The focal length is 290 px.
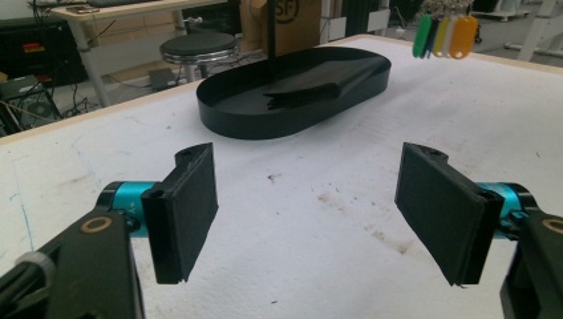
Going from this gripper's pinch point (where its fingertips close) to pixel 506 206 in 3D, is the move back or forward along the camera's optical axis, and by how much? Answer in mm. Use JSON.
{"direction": "back", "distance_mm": 39}

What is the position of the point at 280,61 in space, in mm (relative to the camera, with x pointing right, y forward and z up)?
(-1, 452, 153)

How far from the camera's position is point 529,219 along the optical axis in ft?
0.22

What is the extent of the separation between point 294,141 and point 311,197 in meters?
0.09

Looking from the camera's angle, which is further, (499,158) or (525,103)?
(525,103)

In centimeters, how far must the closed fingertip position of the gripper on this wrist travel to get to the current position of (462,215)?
5.5

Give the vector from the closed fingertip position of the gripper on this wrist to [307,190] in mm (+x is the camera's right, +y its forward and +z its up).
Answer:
(12, 129, -19)

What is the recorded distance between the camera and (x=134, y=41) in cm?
168.2

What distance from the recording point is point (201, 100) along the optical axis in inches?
13.88

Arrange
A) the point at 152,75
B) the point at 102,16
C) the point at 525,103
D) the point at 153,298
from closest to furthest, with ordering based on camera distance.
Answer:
the point at 153,298 → the point at 525,103 → the point at 102,16 → the point at 152,75

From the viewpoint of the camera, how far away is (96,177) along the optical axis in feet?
0.87

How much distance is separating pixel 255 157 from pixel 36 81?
1.63 m

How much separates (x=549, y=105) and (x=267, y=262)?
0.40 metres

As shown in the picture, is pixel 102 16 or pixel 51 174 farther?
pixel 102 16

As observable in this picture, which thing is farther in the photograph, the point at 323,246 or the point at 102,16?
the point at 102,16

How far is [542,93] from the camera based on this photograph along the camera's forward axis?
0.39 m

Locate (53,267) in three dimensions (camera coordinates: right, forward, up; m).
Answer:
(-0.046, 0.058, -0.022)

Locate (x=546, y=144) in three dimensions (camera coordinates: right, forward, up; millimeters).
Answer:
(266, 287, 15)

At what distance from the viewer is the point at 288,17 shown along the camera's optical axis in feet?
8.08

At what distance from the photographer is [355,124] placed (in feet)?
1.08

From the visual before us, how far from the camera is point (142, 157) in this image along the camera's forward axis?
0.953 ft

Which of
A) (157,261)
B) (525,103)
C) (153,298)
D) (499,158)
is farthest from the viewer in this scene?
(525,103)

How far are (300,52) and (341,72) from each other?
0.16 meters

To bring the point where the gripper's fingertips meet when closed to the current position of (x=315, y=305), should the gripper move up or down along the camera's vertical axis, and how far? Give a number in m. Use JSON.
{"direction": "down", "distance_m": 0.075}

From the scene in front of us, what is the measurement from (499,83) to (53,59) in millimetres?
2674

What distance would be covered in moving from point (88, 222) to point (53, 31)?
264.4 centimetres

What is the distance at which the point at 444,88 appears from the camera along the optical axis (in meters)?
0.41
